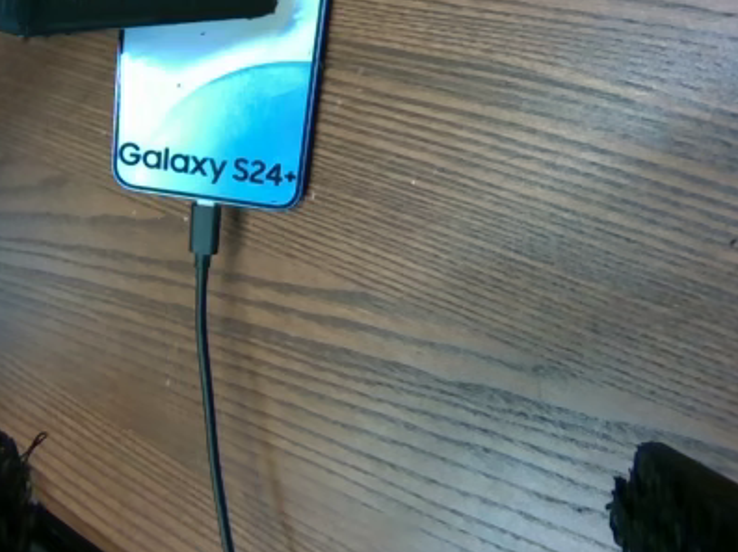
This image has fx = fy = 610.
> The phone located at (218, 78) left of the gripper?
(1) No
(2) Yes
2
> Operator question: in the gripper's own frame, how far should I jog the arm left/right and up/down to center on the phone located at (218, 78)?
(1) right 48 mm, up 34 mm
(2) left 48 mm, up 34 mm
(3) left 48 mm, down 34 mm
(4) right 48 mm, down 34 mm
2
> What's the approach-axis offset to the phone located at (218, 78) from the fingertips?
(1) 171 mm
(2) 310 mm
1
